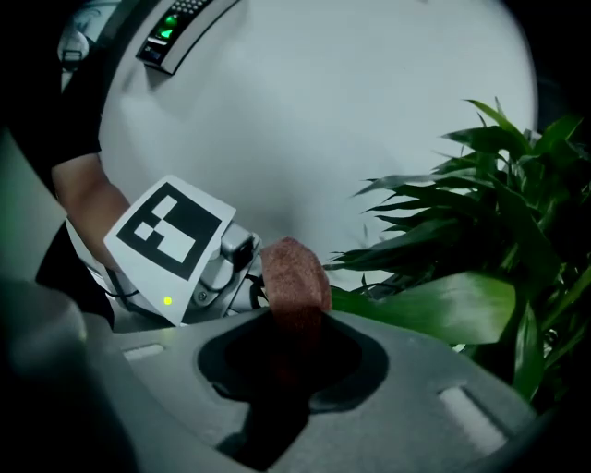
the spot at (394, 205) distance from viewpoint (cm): 25
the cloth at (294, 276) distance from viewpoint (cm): 9
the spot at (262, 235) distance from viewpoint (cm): 33
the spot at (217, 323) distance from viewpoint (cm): 6
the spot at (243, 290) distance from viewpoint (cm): 11
